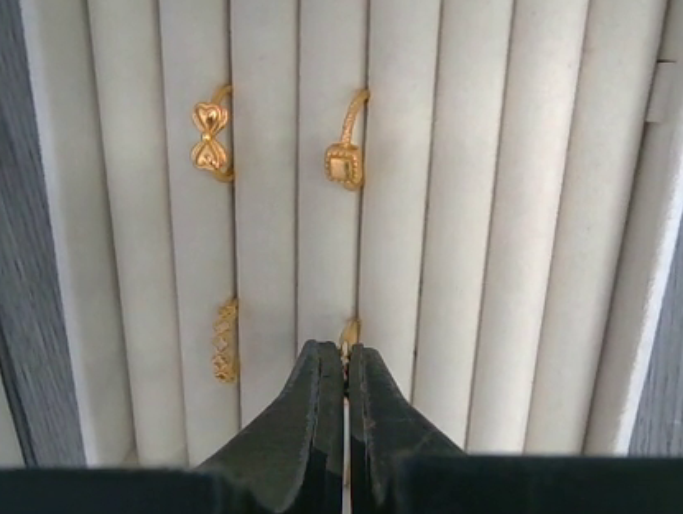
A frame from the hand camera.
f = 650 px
> Guess how far the surface at (420, 83) is from the lens.
0.14 m
> Measured from the camera, is the surface at (27, 322) farther than the surface at (288, 239)? Write 1 for yes and 0 for no.
1
> Are the camera and the surface at (649, 106) separated by more than 0.3 m? Write 1 for yes and 0 for no.
0
> how far away is the surface at (293, 78) from the camera in this shot
0.14 m
> Let me know the depth of the surface at (99, 68).
0.15 m
> camera to the surface at (599, 376) distance pls
0.15 m
> Distance from the surface at (293, 78) to the surface at (27, 322)?
0.11 m
> how far between the surface at (288, 239) and the surface at (420, 83)
0.05 m
